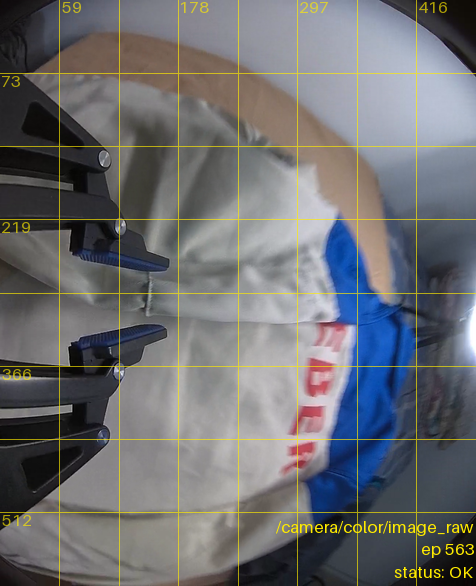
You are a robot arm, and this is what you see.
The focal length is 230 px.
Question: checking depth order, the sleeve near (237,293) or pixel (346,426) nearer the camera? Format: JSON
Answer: {"value": "sleeve near (237,293)"}

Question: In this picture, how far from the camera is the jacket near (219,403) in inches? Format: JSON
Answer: {"value_in": 7.0}

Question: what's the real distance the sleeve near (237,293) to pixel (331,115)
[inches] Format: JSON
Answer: {"value_in": 18.4}

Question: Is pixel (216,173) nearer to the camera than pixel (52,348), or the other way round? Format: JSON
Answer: {"value": "pixel (52,348)"}

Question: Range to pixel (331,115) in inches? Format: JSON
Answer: {"value_in": 12.9}

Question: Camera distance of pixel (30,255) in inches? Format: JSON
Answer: {"value_in": 4.3}

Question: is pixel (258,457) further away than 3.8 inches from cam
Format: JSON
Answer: {"value": true}

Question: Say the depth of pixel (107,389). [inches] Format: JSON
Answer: {"value_in": 2.6}

